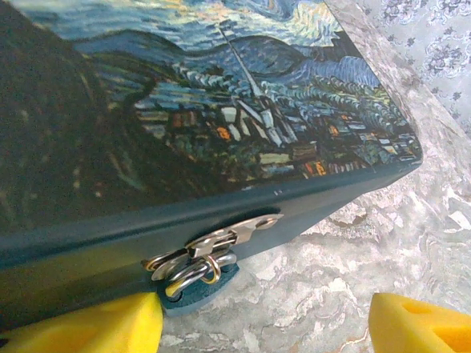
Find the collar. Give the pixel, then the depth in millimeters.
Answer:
not found
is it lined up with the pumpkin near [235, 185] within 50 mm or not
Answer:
not in frame
